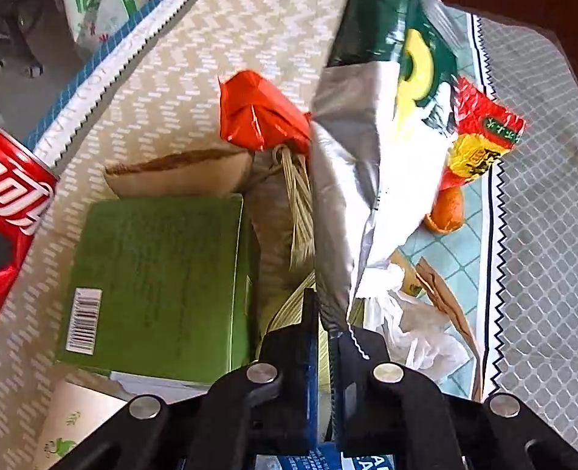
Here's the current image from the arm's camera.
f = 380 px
Question: is point (x=159, y=391) further away than 3 inches from cam
(Y/N)
Answer: Y

Question: is point (x=266, y=81) further away than 5.3 inches from cam
(Y/N)
Answer: Y

Question: is point (x=39, y=137) further away than 19 inches from cam
(Y/N)
Answer: N

Question: is point (x=344, y=461) further away than 10 inches from cam
(Y/N)
Answer: N

Question: is point (x=267, y=183) further away than 25 inches from cam
(Y/N)
Answer: N

Question: is point (x=343, y=402) further away than 2.2 inches from cam
(Y/N)
Answer: Y

Question: distance camera point (x=177, y=66)
Use inches.
Answer: 14.1

Question: What distance separates point (x=39, y=137) from point (x=344, y=461), in inches?
Answer: 15.8

